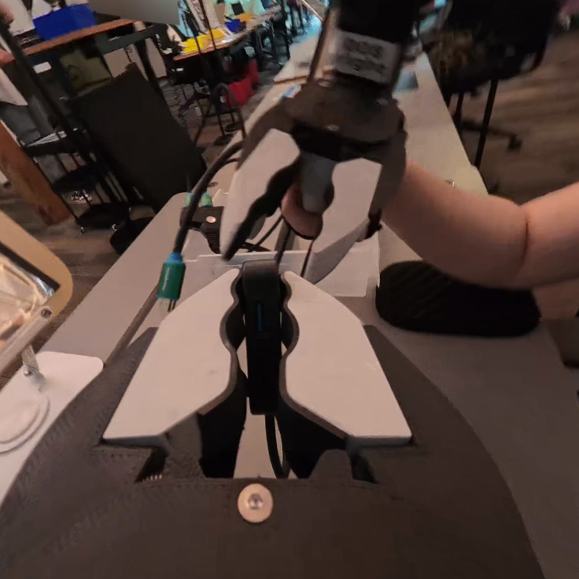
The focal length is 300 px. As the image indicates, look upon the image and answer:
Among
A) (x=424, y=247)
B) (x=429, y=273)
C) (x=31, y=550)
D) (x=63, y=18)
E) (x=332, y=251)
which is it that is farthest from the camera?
(x=63, y=18)

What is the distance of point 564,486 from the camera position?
0.278 meters

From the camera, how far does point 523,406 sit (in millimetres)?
328

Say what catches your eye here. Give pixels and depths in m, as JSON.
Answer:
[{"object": "green plug", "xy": [172, 280], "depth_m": 0.189}, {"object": "black switch", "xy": [260, 328], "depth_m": 0.111}, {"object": "black pouch", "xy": [449, 305], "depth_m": 0.408}, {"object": "grey table", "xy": [468, 370], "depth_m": 0.363}]

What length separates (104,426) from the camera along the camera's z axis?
0.203ft

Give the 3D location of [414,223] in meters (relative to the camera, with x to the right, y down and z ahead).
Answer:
(0.135, -0.072, 0.341)

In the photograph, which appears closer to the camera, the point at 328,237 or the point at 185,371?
the point at 185,371

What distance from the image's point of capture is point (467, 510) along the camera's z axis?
5.4 centimetres

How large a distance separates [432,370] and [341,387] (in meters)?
0.340

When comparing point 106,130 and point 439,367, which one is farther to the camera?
point 106,130

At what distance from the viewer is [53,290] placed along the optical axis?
0.367 meters

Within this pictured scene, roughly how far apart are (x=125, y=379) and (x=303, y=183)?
0.620 feet

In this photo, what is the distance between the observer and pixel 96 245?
86.60 inches

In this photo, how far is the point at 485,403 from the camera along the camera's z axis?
13.18 inches

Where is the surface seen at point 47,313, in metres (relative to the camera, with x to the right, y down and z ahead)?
(-0.301, 0.030, 0.346)

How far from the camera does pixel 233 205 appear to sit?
0.170m

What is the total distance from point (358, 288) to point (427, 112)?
854 millimetres

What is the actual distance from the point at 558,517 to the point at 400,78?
1528mm
